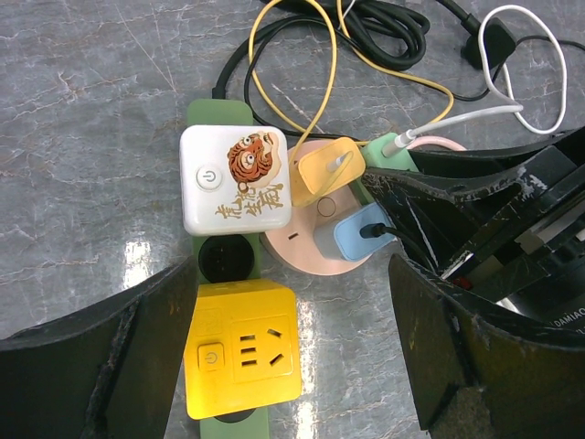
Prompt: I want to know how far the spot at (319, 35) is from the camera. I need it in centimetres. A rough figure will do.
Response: 31 centimetres

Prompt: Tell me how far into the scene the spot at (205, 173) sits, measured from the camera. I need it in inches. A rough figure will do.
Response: 7 inches

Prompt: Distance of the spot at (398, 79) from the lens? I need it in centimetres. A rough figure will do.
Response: 32 centimetres

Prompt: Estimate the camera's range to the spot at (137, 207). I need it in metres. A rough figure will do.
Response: 0.26 metres

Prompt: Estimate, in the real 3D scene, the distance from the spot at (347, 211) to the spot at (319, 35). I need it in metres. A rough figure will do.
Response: 0.16 metres

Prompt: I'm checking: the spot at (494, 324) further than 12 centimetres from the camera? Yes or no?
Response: no

